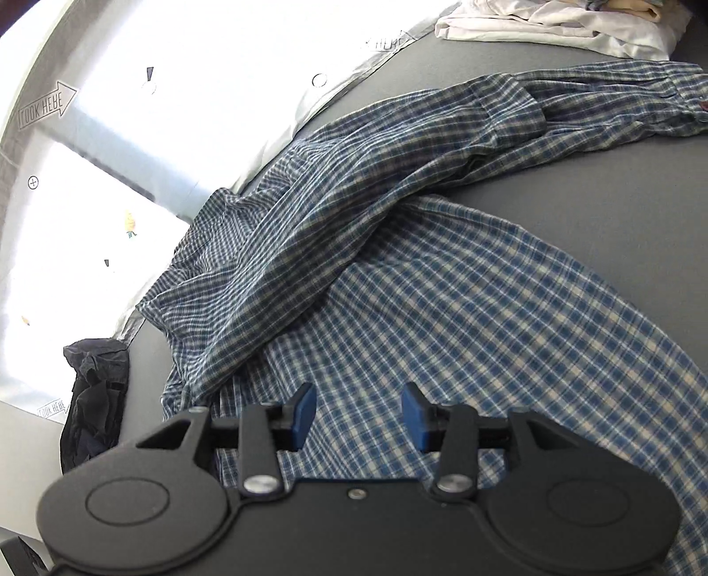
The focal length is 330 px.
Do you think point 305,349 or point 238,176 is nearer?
point 305,349

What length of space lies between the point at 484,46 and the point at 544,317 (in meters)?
0.378

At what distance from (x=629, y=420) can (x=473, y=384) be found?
92 mm

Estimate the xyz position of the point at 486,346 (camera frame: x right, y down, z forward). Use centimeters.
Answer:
(7.3, 2.2, 18.0)

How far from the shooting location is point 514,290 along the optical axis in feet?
0.597

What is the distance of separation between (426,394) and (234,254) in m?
0.335

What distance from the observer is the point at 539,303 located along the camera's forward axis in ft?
0.555

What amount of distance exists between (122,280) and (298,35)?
61.1 cm

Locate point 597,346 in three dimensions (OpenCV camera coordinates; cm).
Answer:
(12.3, 2.0, 13.9)

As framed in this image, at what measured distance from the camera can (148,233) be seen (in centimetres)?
54.3

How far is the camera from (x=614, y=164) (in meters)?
0.161

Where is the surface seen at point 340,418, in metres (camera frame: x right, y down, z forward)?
(-0.013, 0.071, 0.203)

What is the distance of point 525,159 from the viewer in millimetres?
203

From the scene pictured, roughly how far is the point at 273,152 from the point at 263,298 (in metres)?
0.367

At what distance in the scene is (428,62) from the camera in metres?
0.363

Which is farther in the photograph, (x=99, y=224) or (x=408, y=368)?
(x=99, y=224)

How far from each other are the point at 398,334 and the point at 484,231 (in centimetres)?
9.2

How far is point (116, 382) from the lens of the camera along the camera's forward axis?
56.4 cm

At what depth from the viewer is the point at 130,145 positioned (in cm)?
40.8

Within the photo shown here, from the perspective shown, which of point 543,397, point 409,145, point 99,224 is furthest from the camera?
point 99,224

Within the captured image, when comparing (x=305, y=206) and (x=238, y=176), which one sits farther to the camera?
(x=238, y=176)

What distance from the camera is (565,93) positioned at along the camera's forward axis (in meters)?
0.194

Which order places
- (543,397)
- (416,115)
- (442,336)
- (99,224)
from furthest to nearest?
1. (99,224)
2. (416,115)
3. (442,336)
4. (543,397)
